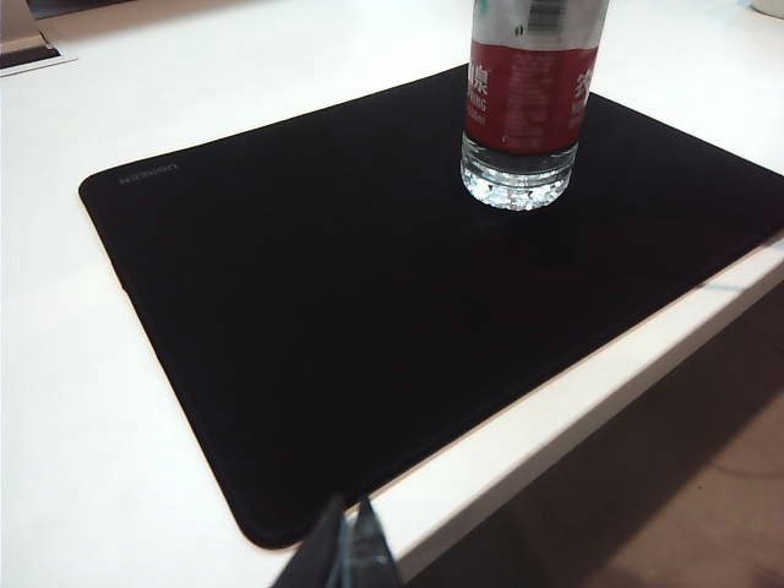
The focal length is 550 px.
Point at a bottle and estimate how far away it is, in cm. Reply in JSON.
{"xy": [534, 48], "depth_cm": 25.0}
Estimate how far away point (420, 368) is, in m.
0.24
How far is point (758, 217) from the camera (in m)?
0.31
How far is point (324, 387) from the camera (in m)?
0.23
